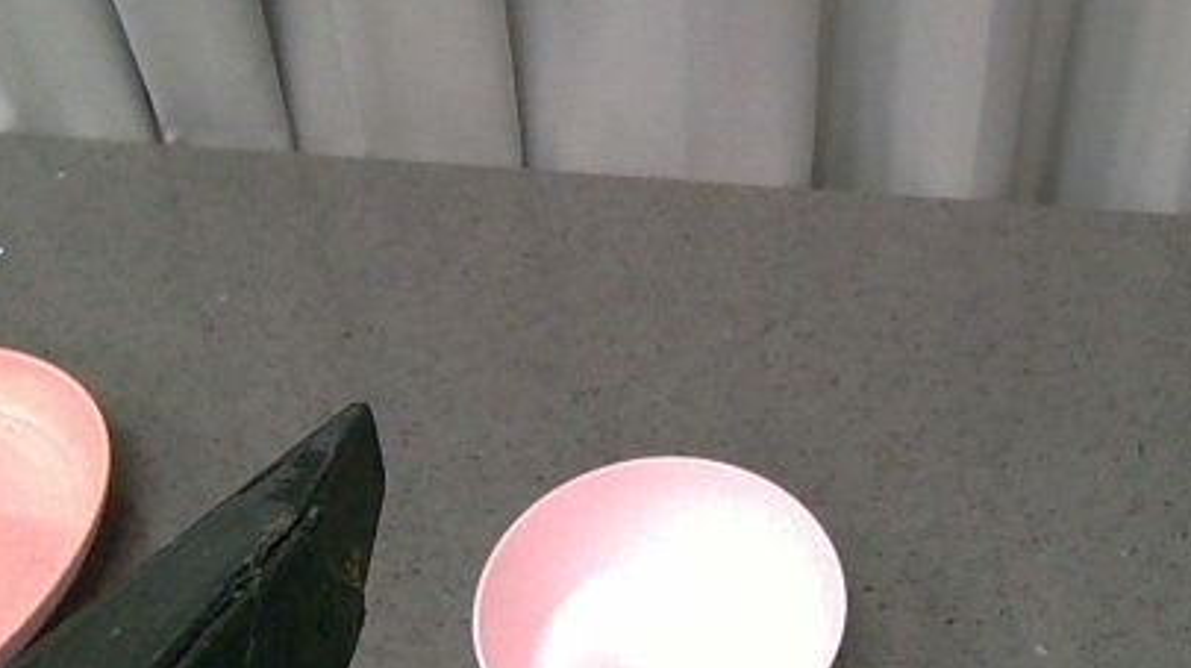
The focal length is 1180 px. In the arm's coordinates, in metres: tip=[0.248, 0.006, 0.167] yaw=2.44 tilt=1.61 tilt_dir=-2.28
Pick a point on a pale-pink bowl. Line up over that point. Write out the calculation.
Pale-pink bowl: at (660, 610)
Where the gripper would land: below the image
Error right in the image ≈ -0.044 m
Error up in the image ≈ 0.234 m
Image right, in the arm's axes = (cos(yaw), sin(yaw)) = (cos(2.44), sin(2.44)) = (-0.764, 0.645)
Image up, in the arm's axes = (-sin(yaw), cos(yaw)) = (-0.645, -0.764)
Move = error right × image right + error up × image up = -0.044 × (-0.764, 0.645) + 0.234 × (-0.645, -0.764) = (-0.117, -0.207) m
New position = tip + move = (0.248, 0.006) + (-0.117, -0.207) = (0.131, -0.201) m
Length of the move = √((-0.117)² + (-0.207)²) = 0.238 m
Lined up before moving (within 0.02 m)? 0.238 ≥ 0.02, so no
